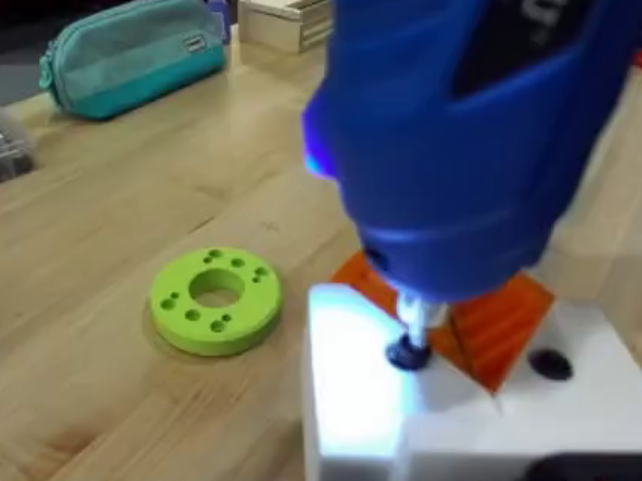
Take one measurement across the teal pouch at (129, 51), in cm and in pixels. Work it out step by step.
Actual span ~ 10.4 cm
Opposite edges: (111, 8), (150, 99)
Span in the image = sqrt((150 - 111)**2 + (99 - 8)**2) = 99 px
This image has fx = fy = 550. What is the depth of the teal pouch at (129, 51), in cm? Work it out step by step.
Distance = focal length * actual span / span in the image = 550 * 10.4 / 99 = 57.8 cm
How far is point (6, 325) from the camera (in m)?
0.372
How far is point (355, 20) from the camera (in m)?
0.103
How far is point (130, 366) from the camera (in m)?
0.348
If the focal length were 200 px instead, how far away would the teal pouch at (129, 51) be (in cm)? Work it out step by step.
Distance = focal length * actual span / span in the image = 200 * 10.4 / 99 = 21.0 cm
